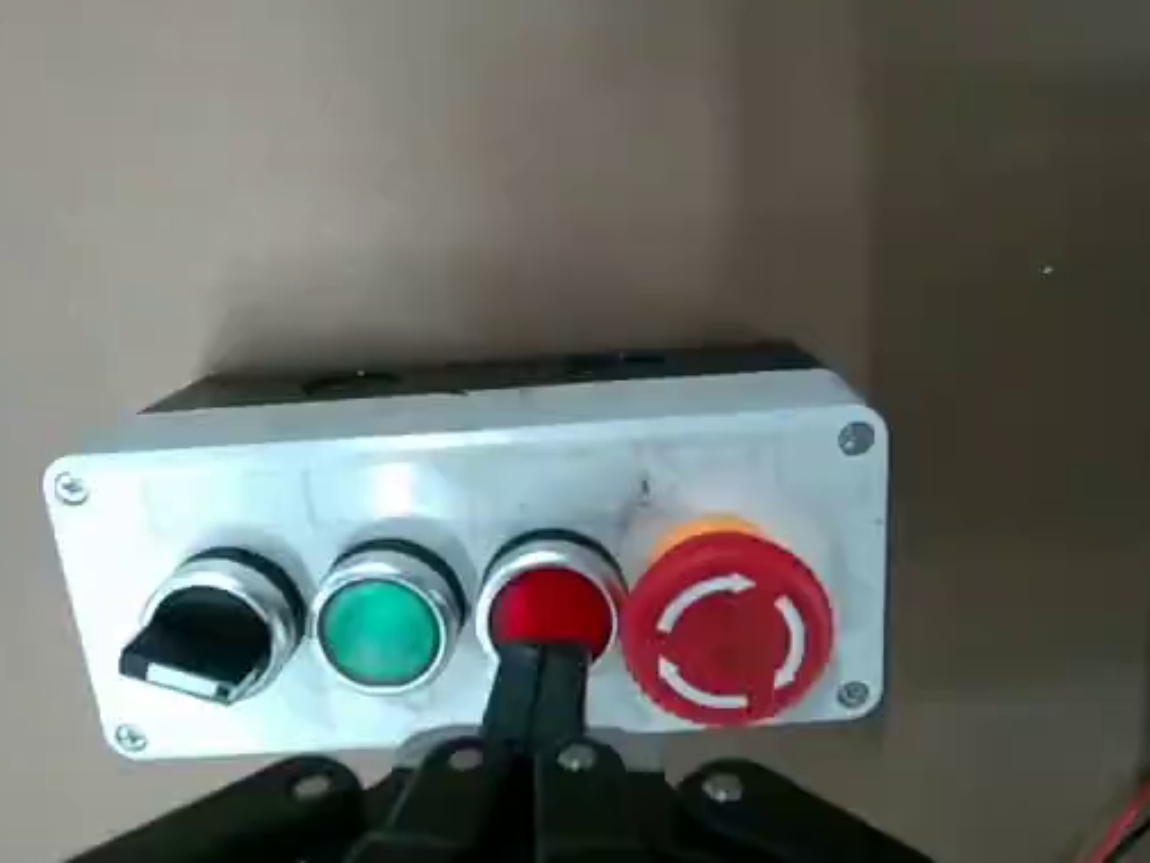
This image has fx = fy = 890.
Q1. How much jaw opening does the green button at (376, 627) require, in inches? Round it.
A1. 1 in.

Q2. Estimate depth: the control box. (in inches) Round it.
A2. 7 in.

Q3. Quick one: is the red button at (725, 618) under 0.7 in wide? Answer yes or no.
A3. No.

